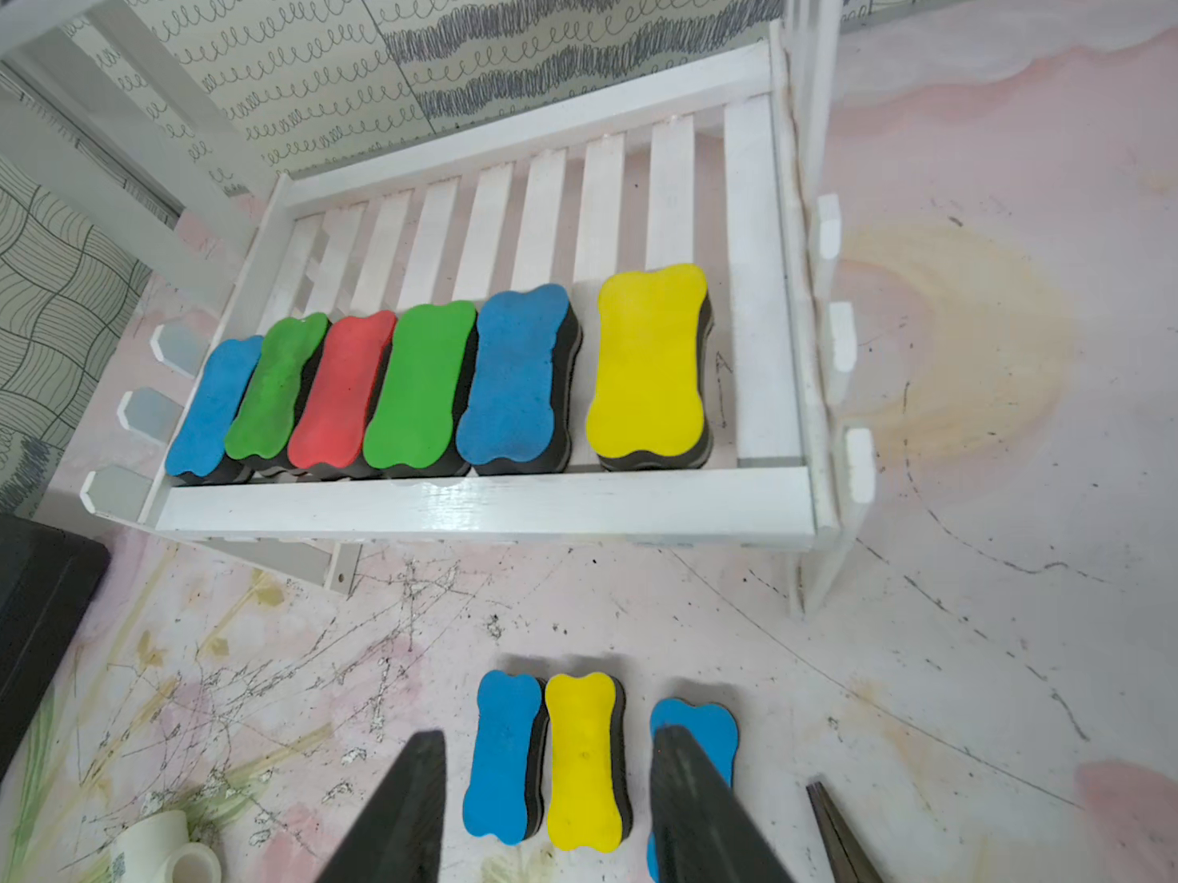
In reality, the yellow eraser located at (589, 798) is 3.5 centimeters wide.
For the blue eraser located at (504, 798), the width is 3.6 centimeters.
